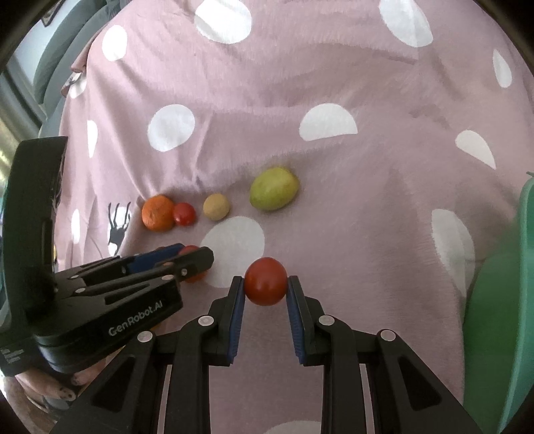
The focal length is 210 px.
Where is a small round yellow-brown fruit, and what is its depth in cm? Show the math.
Position in the image: (216, 208)
Edges: (206, 216), (226, 197)
Apparent span = sqrt((226 - 206)^2 + (216 - 197)^2) = 28 px
True span: about 2.7 cm
Depth = focal length * true span / apparent span = 210 * 2.7 / 28 = 20.2 cm
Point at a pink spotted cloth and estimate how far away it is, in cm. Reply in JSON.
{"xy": [397, 109], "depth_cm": 17.4}
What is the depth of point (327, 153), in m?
0.17
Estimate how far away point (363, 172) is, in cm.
15.1
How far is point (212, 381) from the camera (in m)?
0.12
